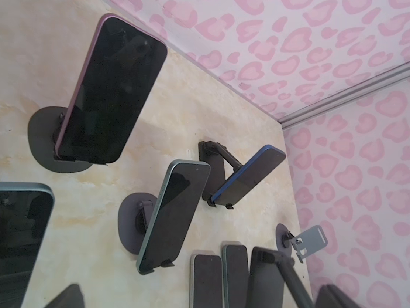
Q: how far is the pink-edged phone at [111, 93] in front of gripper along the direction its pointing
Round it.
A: Roughly 19 cm.
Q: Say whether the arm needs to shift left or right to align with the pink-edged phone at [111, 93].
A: Looks like left.
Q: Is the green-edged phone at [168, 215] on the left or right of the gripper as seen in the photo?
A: Left!
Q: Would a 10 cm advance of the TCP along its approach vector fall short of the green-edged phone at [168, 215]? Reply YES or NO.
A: YES.
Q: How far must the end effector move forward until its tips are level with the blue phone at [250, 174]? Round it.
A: Still 31 cm.
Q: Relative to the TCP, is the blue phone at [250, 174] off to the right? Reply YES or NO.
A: YES.
